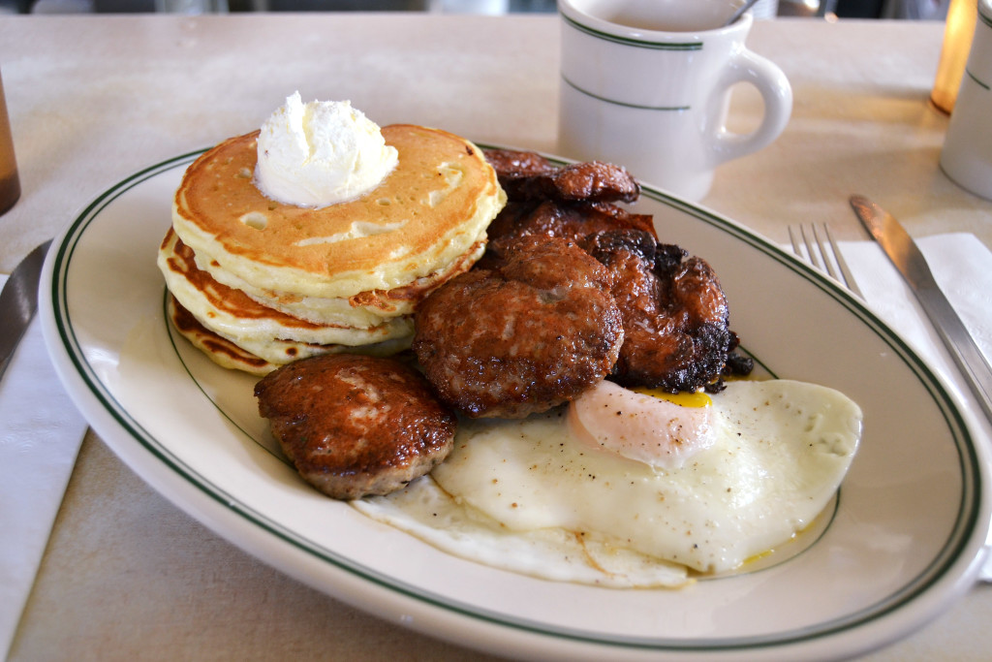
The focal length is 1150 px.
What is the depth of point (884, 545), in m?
0.290
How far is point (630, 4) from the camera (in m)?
0.473
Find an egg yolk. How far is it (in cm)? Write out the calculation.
Location: (644, 424)
Edge pixels: (569, 414), (714, 432)
Size in pixels = √((714 - 569)² + (432 - 414)²) = 146 px
Physical size ≈ 4.1 cm
Depth = focal length · physical size / size in pixels = 1150 · 4.1 / 146 = 32.3 cm
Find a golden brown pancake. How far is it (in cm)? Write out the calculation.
Location: (339, 233)
Edge pixels: (178, 233), (503, 203)
Size in pixels = √((503 - 178)² + (233 - 203)²) = 326 px
Physical size ≈ 10.0 cm
Depth = focal length · physical size / size in pixels = 1150 · 10.0 / 326 = 35.3 cm
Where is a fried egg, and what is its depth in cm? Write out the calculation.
Location: (635, 484)
Edge pixels: (362, 511), (854, 452)
Size in pixels = √((854 - 362)² + (511 - 452)²) = 496 px
Physical size ≈ 13.5 cm
Depth = focal length · physical size / size in pixels = 1150 · 13.5 / 496 = 31.3 cm
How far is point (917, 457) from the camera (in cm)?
31.2
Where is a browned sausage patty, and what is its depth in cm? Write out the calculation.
Location: (520, 329)
Edge pixels: (424, 370), (609, 289)
Size in pixels = √((609 - 424)² + (370 - 289)²) = 202 px
Physical size ≈ 5.8 cm
Depth = focal length · physical size / size in pixels = 1150 · 5.8 / 202 = 33.0 cm
